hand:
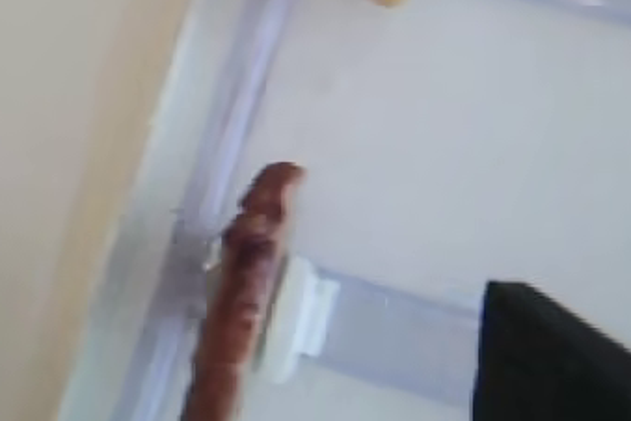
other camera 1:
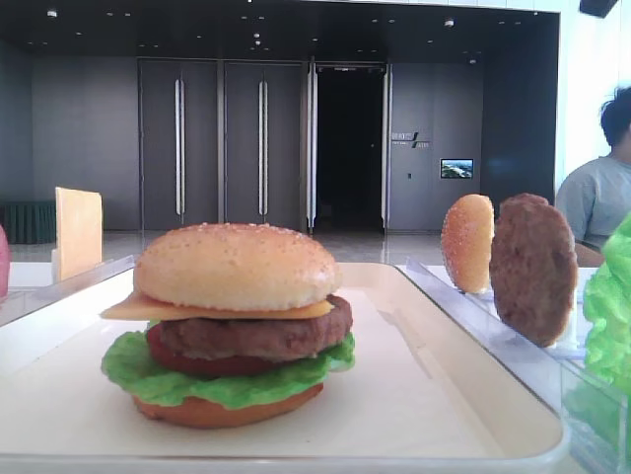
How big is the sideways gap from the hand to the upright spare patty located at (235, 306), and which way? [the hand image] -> 7 mm to the right.
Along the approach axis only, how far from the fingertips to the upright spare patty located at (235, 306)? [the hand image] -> 106 mm.
